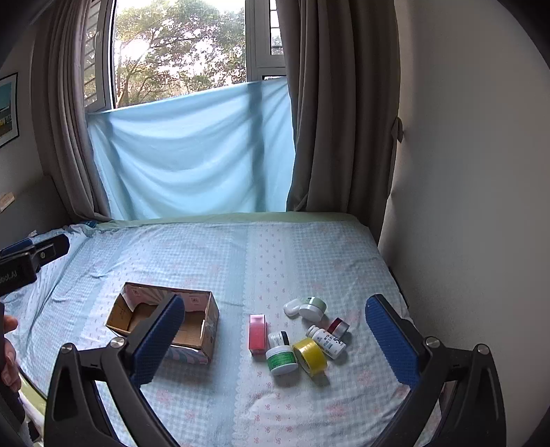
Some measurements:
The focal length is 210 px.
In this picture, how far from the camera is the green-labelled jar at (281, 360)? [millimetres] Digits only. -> 395
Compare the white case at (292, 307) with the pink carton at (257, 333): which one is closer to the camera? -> pink carton
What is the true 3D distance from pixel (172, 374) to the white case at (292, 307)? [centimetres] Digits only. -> 37.8
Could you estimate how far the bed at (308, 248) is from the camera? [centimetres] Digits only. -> 76.9
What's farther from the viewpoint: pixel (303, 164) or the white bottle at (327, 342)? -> pixel (303, 164)
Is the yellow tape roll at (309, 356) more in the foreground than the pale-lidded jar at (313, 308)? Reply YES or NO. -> YES
